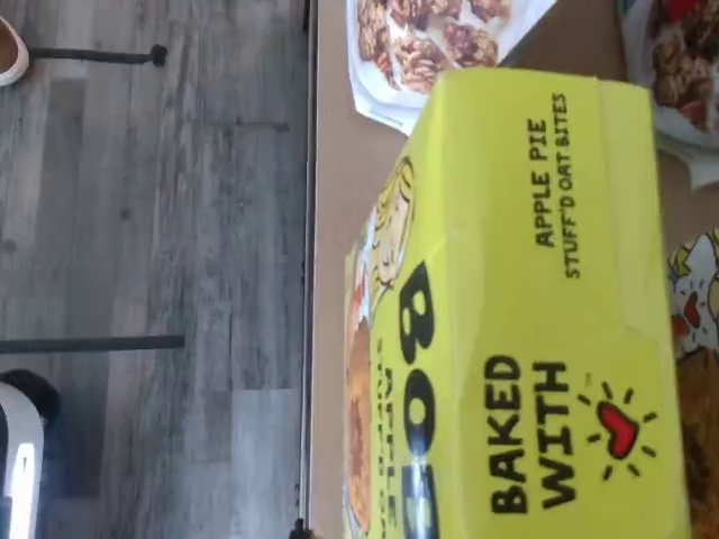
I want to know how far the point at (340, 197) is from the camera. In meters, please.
0.30 m
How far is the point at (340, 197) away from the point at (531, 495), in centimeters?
20 cm
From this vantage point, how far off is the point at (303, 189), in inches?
42 in
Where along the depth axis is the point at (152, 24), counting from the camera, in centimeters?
112 cm
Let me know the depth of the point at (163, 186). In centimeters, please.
105 cm
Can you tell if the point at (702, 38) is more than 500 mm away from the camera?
no
